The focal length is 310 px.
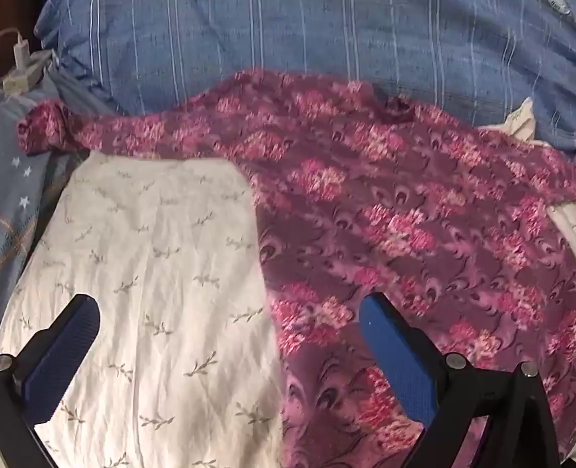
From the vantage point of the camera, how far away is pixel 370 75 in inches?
17.93

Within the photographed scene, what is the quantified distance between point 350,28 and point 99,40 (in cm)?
46.9

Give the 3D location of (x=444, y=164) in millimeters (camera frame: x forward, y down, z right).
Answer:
(380, -89, 219)

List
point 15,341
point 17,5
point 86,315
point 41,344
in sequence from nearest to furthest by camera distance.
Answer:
1. point 41,344
2. point 86,315
3. point 15,341
4. point 17,5

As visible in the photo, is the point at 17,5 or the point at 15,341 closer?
the point at 15,341

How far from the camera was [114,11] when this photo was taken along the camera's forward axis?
40.7 centimetres

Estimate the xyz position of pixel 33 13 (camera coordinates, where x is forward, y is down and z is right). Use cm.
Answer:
(40.0, -53.1, -58.1)

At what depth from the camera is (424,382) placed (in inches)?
2.76

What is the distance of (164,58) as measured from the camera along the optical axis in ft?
1.469

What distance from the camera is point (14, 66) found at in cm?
38.5

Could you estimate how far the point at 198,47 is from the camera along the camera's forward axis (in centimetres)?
44.3

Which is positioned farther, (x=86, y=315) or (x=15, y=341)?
(x=15, y=341)

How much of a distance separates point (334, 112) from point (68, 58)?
543mm

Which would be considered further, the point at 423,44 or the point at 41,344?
the point at 423,44

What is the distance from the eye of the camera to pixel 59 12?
40.3 cm

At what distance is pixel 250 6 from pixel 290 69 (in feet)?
0.436

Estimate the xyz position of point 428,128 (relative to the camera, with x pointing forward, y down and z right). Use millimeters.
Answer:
(421, -154, 222)

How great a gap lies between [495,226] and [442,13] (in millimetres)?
372

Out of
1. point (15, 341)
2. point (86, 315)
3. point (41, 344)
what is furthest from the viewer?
point (15, 341)

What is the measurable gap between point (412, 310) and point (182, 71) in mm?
496

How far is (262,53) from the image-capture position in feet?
1.469

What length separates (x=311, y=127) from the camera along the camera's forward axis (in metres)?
0.436

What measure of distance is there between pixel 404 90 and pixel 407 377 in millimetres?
501
